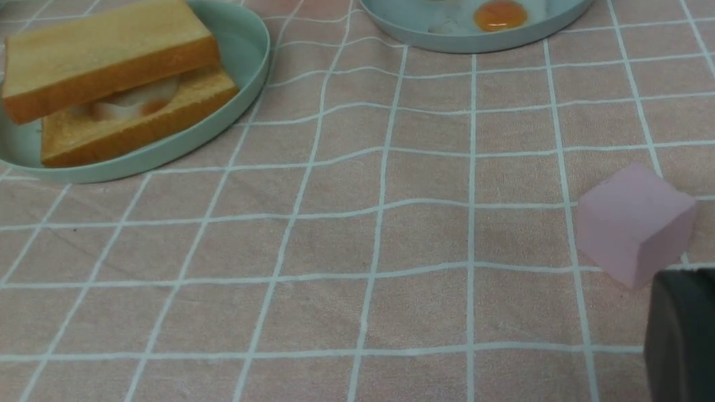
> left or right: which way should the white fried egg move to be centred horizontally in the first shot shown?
right
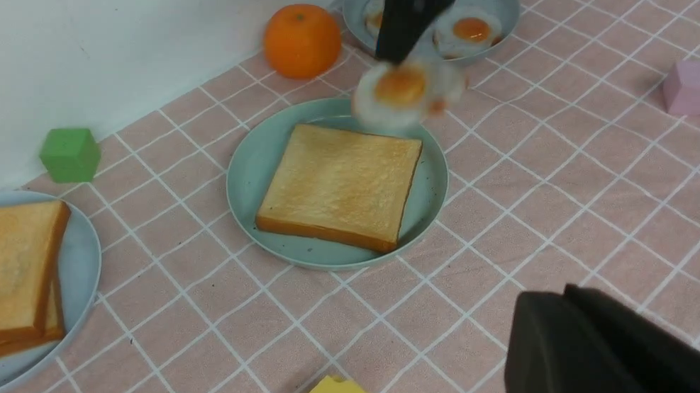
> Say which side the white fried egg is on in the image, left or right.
right
